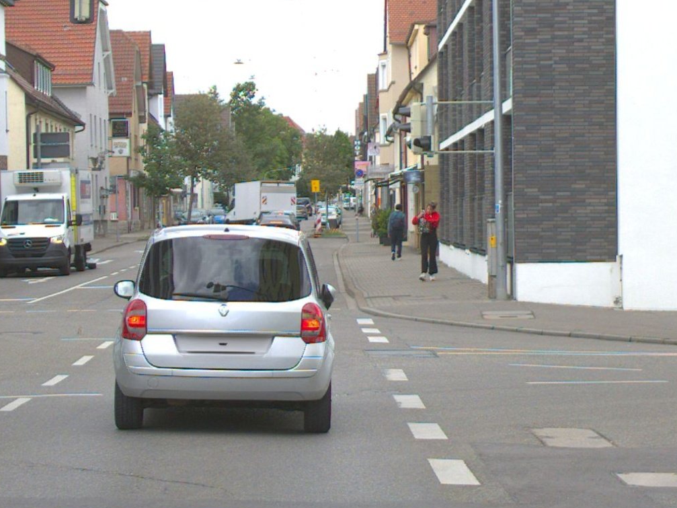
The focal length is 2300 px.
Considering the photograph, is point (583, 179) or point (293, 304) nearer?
point (293, 304)

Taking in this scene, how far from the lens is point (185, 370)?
54.4 ft

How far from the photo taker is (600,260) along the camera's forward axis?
39.4m

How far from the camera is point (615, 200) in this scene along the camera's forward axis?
129 ft

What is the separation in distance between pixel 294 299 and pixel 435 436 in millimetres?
1690

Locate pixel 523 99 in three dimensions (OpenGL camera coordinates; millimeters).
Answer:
(3418, 2841, -42673)

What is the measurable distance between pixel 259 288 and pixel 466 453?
6.34 ft

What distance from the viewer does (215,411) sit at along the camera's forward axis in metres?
17.1

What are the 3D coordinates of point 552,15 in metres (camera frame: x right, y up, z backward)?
(3.66, 4.03, -39.36)

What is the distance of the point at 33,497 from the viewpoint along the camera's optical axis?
43.5 ft

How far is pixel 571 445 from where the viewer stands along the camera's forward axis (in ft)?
56.2

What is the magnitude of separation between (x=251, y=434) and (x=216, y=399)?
43.6 inches

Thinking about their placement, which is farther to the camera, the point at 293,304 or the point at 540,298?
the point at 540,298

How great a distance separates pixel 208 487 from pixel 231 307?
9.75 ft

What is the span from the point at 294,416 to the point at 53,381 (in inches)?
243

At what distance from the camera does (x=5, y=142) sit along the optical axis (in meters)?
77.7

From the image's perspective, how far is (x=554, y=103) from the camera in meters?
39.4

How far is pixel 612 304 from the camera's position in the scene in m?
39.3

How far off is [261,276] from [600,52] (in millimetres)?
23431

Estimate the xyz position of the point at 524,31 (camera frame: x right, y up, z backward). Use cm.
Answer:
(346, 409, -4290)
